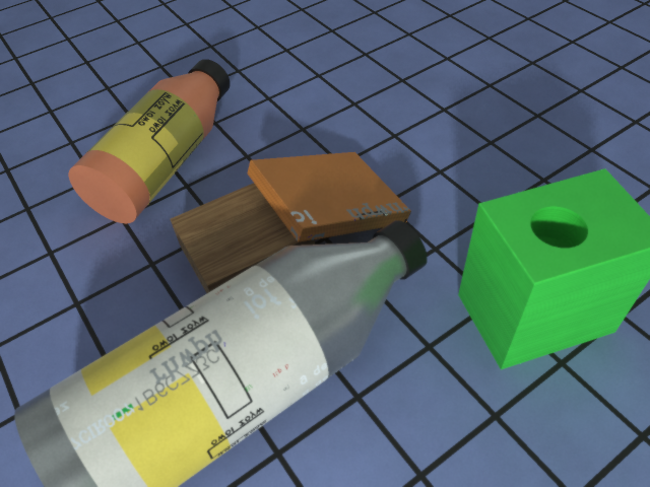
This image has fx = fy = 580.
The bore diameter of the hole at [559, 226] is 0.025 meters.
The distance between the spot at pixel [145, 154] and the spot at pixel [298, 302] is 0.168 meters.
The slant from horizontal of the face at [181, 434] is 54°.
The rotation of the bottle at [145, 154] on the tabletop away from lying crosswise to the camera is 66°.
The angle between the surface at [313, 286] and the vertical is 73°.
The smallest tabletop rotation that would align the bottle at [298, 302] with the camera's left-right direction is 37°.
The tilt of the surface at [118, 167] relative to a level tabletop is 33°.
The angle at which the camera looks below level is 50°.
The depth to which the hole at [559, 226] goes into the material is 0.022 meters.
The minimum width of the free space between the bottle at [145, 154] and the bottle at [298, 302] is 0.102 meters.
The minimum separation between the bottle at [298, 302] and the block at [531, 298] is 0.021 meters.
